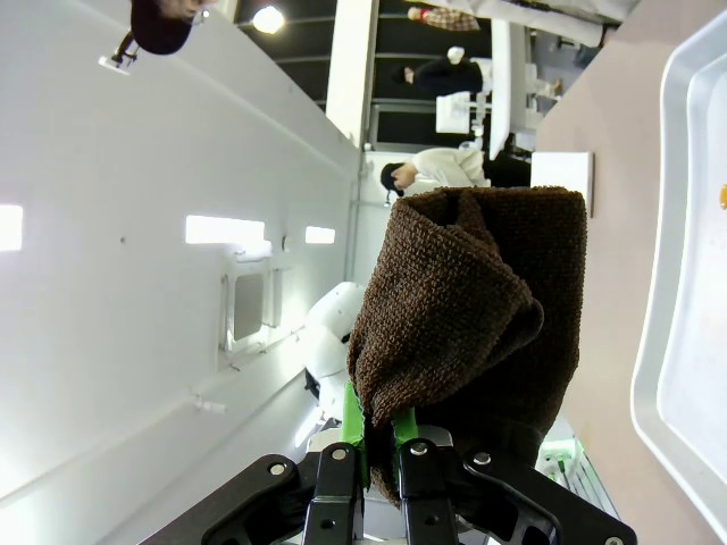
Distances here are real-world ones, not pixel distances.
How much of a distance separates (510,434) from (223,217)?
299.9 cm

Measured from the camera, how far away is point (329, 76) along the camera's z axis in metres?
5.140

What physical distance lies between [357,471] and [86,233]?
2.133 m

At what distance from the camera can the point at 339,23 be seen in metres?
5.019

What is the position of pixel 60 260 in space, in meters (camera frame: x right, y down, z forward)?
(-1.410, -0.100, 1.571)

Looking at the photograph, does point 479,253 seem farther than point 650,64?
No

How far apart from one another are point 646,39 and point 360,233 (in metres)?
5.171

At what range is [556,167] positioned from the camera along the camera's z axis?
627mm

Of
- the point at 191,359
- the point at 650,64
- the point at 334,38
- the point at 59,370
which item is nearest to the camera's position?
the point at 650,64

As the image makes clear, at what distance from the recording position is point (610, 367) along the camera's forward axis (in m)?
0.465

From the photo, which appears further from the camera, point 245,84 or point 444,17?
point 444,17

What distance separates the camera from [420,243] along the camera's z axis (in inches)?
4.33

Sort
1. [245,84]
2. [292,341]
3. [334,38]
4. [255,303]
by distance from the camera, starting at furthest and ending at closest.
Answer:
[334,38] > [292,341] > [255,303] > [245,84]

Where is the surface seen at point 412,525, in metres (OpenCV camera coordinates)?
(0.010, 0.049, 0.074)

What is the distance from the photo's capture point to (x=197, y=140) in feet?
8.193

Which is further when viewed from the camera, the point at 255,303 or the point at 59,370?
the point at 255,303

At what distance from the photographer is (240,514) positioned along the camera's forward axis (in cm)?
7.9

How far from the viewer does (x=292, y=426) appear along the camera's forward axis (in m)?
4.248

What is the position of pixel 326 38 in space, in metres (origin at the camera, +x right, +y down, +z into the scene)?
(-0.512, -3.398, 5.077)

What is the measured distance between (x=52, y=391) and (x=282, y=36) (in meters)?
5.442

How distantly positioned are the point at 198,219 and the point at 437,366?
2771 millimetres

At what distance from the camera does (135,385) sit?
2.081 meters

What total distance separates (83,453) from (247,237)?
2.065 metres
